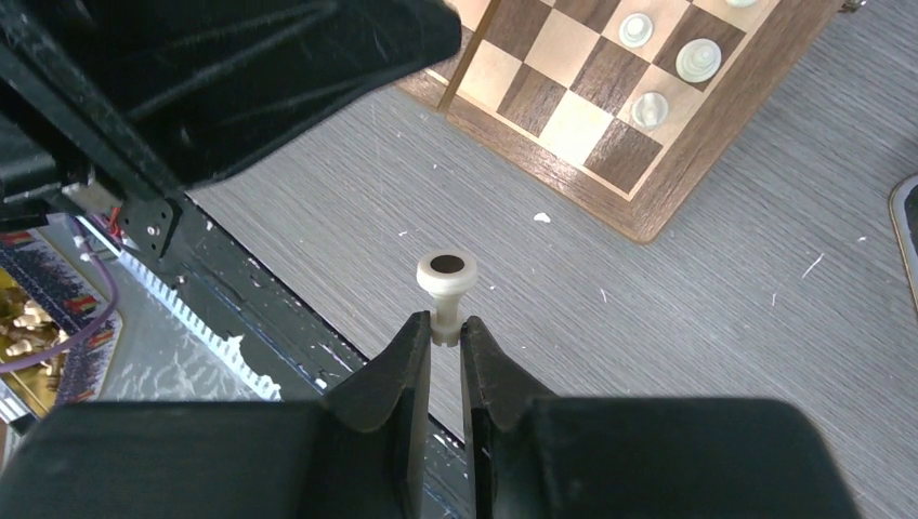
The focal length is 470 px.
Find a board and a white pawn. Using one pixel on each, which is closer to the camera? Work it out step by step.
Board: pixel (540, 85), depth ≈ 26.1 cm
White pawn: pixel (447, 267), depth ≈ 13.3 cm
Comparison: 13.3 < 26.1
Closer: white pawn
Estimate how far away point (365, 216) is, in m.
0.363
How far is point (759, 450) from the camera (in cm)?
3.2
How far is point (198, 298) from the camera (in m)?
0.463
